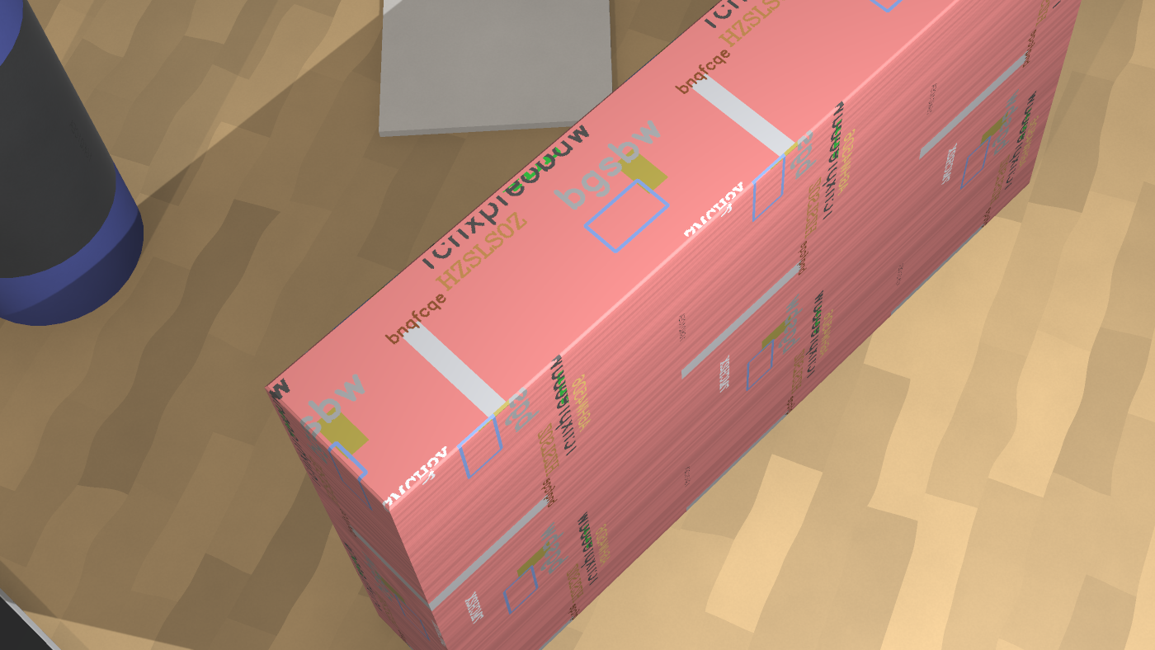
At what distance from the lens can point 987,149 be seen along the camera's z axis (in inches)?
26.24

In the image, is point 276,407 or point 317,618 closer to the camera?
point 276,407

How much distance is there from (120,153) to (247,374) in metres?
0.126

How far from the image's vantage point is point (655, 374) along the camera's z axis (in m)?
0.561

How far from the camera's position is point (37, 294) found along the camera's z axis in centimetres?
71.7

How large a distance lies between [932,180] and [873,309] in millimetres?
69

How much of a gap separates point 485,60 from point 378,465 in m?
0.334

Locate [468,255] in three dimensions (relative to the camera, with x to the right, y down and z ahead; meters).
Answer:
(-0.031, -0.020, 0.515)

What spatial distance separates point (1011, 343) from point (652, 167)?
24.0 centimetres

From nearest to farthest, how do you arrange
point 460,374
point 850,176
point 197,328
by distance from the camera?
point 460,374, point 850,176, point 197,328

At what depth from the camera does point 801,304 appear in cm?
62.3

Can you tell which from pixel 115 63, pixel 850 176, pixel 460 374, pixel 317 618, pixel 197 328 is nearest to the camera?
pixel 460 374

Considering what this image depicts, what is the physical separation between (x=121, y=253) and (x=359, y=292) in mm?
98

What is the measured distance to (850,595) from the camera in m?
0.663

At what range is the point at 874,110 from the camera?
55.4 centimetres

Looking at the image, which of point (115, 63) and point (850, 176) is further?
point (115, 63)

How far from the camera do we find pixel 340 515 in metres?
0.562

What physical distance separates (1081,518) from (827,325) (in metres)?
0.120

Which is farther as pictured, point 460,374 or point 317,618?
point 317,618

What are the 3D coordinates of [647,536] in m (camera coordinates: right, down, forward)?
(0.026, 0.078, 0.665)

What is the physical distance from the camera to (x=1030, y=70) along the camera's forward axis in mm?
642

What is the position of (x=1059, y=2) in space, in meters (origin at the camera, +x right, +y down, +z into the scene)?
(0.165, -0.110, 0.617)

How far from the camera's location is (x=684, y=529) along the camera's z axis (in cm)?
67.9
